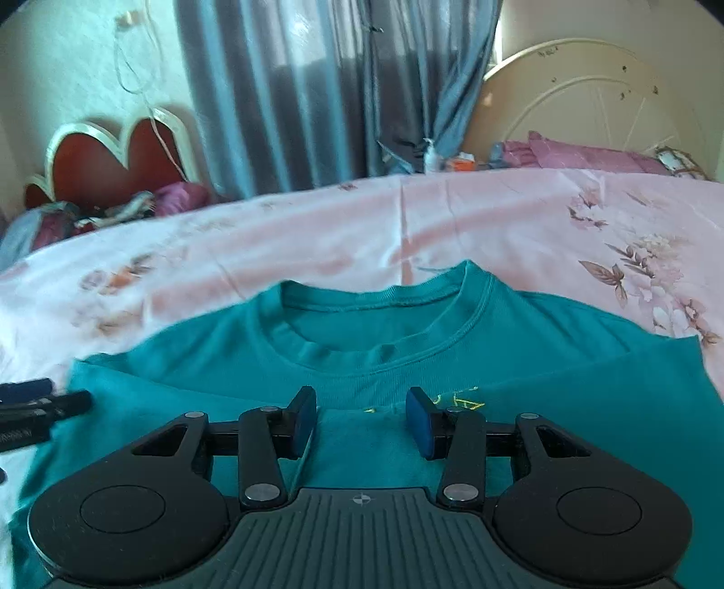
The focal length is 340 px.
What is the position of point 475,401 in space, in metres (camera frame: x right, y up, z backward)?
(0.064, -0.051, -0.180)

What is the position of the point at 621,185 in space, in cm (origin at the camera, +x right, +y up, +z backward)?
(39.5, 19.4, -37.7)

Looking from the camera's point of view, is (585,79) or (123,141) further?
(123,141)

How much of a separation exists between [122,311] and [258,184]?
128.1 cm

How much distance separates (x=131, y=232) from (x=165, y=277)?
228mm

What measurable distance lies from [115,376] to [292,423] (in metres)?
0.22

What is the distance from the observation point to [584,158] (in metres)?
1.16

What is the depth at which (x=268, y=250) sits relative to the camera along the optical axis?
0.33 m

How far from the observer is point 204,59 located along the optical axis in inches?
38.88

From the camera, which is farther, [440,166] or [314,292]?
[440,166]

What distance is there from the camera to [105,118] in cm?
112.8

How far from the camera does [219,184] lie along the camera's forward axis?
4.578 feet

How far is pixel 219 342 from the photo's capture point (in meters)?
0.24

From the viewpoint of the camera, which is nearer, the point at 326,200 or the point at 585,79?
the point at 326,200

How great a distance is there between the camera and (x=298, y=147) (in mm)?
1328

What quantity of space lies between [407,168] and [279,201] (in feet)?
3.52

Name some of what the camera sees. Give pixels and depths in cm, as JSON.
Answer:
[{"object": "pink floral bedsheet", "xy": [316, 236], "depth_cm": 33.7}, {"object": "teal cotton T-shirt", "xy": [543, 385], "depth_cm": 18.1}]

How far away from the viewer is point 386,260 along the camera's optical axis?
29.7 centimetres
